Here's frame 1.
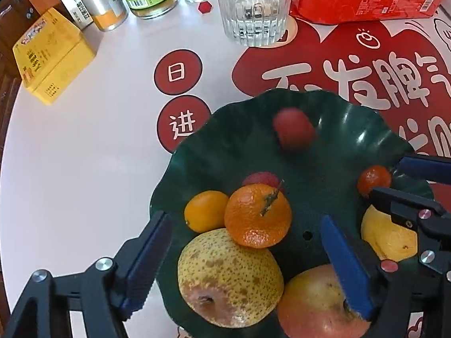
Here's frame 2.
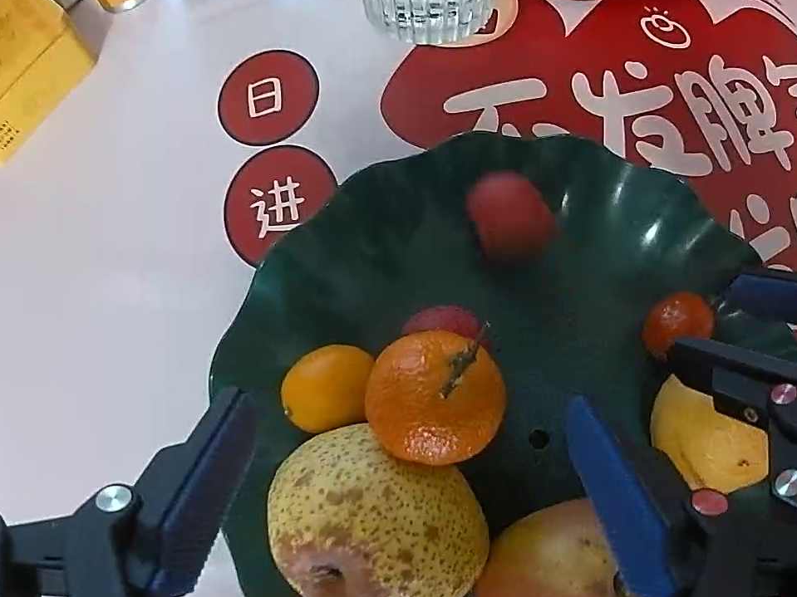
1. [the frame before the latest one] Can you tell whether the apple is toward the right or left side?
right
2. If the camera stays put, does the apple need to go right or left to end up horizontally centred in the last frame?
left
